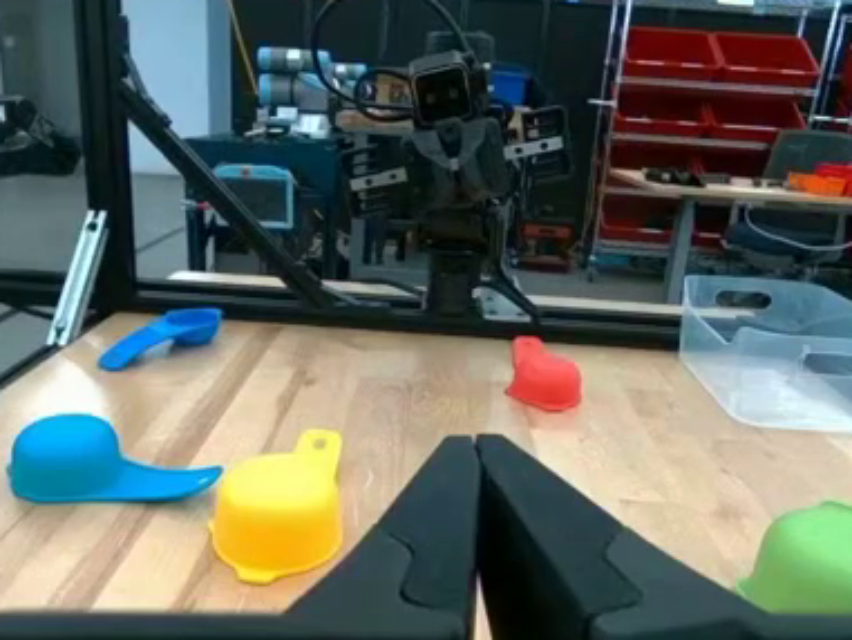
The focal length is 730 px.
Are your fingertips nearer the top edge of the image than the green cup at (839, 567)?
yes
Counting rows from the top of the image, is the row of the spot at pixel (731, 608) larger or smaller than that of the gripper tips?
larger
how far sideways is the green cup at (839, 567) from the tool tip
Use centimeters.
right by 18.8 cm
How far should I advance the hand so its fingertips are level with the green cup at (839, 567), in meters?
roughly 0.173 m
